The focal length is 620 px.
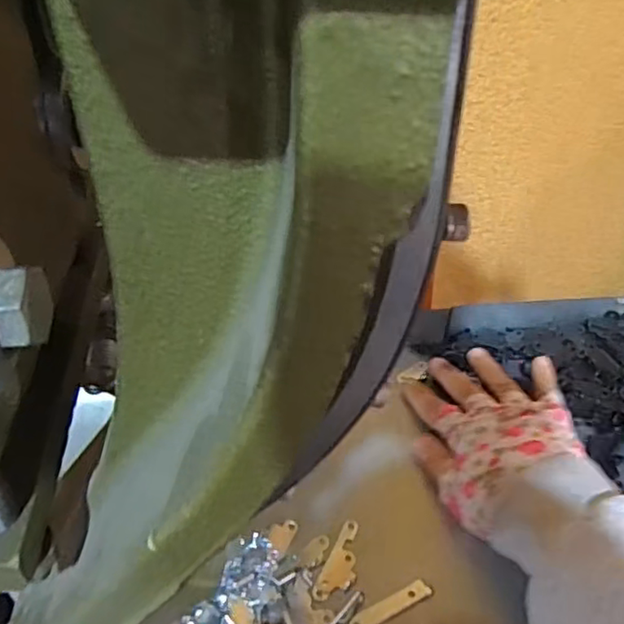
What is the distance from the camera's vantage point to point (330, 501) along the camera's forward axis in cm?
41.3

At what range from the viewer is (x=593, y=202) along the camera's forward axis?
133.3 cm

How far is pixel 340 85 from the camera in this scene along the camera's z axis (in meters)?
0.070

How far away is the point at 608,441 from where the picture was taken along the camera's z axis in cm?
42.6

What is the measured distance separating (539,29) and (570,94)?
0.545 ft

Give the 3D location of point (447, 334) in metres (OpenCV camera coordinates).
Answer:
(0.112, 0.018, 0.507)

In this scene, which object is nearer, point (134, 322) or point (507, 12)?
point (134, 322)

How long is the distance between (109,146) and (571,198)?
1.366 meters

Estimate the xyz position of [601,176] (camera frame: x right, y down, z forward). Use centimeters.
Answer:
(61.5, -28.8, 128.9)

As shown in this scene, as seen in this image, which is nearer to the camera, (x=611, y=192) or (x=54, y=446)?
(x=54, y=446)

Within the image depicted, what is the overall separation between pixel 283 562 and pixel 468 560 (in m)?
0.114

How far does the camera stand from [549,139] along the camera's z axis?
120.6 cm

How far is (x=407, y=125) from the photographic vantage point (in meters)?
0.073

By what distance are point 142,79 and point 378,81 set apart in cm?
4.6

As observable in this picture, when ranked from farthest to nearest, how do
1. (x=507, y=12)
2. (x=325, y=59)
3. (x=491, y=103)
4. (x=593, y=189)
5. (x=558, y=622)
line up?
(x=593, y=189), (x=491, y=103), (x=507, y=12), (x=558, y=622), (x=325, y=59)

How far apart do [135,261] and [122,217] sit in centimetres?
1.0

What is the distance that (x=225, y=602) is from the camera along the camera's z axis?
0.363 meters

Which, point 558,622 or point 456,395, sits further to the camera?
point 456,395

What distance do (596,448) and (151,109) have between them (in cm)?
41.1

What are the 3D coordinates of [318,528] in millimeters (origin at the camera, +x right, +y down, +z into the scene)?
(5, 138, 401)

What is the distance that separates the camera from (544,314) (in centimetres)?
52.1

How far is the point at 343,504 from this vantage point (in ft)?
1.357

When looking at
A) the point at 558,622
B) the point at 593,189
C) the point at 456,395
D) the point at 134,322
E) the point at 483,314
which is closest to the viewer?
the point at 134,322
